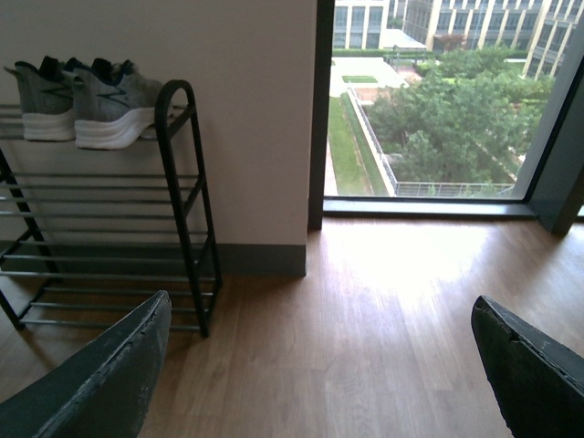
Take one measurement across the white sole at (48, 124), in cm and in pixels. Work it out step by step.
True size ≈ 4.3 cm
Edges: (48, 114), (50, 140)
Apparent size = √((50 - 48)² + (140 - 114)²) = 26 px
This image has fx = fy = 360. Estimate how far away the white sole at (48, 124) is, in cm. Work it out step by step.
Depth = focal length × true size / apparent size = 360 × 4.3 / 26 = 59.5 cm
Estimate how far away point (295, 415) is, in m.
0.73
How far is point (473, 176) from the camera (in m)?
1.34
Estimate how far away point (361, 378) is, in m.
0.80
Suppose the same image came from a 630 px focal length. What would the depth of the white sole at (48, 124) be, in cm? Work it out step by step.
Depth = focal length × true size / apparent size = 630 × 4.3 / 26 = 104.2 cm
